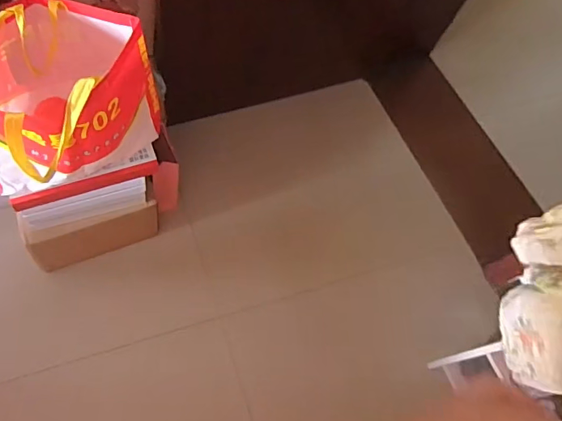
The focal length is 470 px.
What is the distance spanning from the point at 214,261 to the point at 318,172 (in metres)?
0.479

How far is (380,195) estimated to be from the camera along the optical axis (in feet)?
5.643

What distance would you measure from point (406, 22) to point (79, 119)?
1.281m

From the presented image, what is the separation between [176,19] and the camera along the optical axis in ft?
3.948

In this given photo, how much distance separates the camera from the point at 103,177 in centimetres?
103.4

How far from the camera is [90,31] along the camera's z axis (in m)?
0.906

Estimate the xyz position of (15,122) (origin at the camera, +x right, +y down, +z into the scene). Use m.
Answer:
(-0.409, -0.133, 0.657)

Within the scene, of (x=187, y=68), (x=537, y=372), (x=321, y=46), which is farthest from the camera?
(x=321, y=46)

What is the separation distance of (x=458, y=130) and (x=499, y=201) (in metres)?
0.275

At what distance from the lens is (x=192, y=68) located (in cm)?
138.8

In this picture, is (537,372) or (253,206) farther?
(253,206)

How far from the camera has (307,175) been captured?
1714mm

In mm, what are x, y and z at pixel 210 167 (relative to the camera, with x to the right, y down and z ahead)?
(-244, -147, 1588)

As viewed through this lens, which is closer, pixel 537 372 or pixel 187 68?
pixel 537 372

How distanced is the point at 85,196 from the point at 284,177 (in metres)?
0.786

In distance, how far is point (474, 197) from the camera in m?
1.837

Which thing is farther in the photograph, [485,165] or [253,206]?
[485,165]

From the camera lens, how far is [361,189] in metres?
1.727

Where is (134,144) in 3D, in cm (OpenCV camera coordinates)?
(-32.8, -14.6, 100.1)

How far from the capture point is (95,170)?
0.943m

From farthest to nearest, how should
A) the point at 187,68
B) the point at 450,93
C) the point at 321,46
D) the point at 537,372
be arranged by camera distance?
the point at 450,93 > the point at 321,46 > the point at 187,68 > the point at 537,372

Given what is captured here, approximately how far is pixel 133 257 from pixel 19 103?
0.685 metres

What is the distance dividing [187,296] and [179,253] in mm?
144
